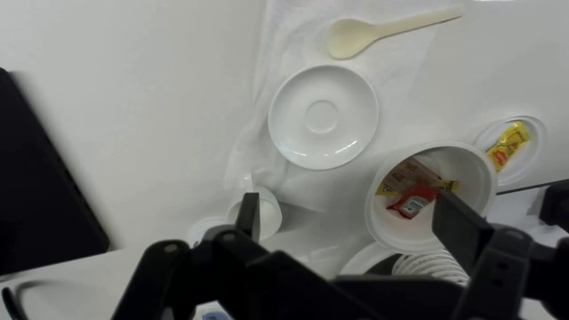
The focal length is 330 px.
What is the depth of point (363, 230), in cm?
44.1
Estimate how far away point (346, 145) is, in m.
0.369
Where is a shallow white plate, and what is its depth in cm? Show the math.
Position in the image: (325, 107)
Opposite edges: (273, 100), (374, 134)
Span in pixels = √((374 - 273)² + (134 - 100)²) = 107 px
Real span ≈ 11.8 cm
Depth = focal length × real span / span in pixels = 330 × 11.8 / 107 = 36.4 cm
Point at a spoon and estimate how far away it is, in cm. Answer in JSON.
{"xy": [352, 34], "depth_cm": 32.4}
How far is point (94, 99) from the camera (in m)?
0.340
